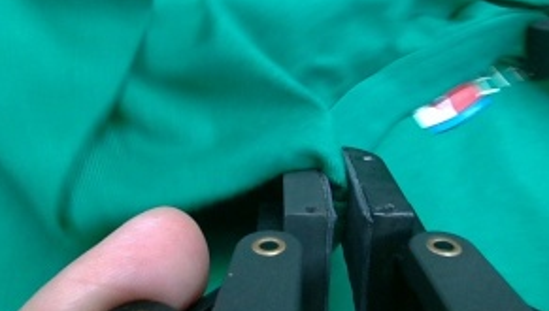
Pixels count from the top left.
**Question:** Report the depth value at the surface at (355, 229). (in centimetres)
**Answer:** 8.0

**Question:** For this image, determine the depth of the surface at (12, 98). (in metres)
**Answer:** 0.097

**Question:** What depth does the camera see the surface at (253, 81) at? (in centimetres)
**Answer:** 10.5

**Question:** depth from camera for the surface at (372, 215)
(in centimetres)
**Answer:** 7.2

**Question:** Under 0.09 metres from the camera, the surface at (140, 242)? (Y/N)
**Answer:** Y

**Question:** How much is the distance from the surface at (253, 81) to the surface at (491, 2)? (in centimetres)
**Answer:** 9.4

